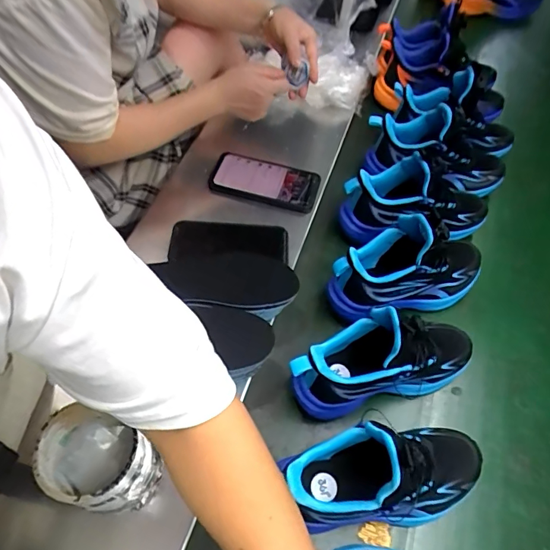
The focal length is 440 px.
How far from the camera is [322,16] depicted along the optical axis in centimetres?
85.9

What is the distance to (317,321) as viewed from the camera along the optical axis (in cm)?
59.9

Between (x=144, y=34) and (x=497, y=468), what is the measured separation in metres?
0.677

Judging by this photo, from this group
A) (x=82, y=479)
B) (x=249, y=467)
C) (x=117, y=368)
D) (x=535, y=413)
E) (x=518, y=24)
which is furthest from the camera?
(x=518, y=24)

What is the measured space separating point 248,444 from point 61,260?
0.150m

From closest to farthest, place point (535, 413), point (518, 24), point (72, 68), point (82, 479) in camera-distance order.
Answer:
point (82, 479), point (72, 68), point (535, 413), point (518, 24)

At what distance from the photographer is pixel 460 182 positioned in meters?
0.714

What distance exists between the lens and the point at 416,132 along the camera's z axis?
717 millimetres

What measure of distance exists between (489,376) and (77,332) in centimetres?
51.8

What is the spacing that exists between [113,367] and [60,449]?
0.217 metres

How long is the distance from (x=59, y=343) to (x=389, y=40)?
30.51 inches

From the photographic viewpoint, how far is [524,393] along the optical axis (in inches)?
21.80

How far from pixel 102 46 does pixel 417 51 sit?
22.92 inches

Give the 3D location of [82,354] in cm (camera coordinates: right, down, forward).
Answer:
(-9.9, 4.1, 22.5)

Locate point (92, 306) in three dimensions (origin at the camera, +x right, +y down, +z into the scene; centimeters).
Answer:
(-9.1, 1.6, 21.9)

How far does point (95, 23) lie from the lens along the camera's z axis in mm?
464

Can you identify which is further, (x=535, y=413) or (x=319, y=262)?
(x=319, y=262)

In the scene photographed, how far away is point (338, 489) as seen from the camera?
0.457 metres

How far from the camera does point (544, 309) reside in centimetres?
63.2

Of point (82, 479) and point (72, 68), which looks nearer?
point (82, 479)

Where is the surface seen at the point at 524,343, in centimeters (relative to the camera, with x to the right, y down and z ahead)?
(34.1, 9.3, 60.0)

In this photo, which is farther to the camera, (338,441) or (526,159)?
(526,159)

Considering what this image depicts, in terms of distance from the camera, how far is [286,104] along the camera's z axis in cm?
81.6
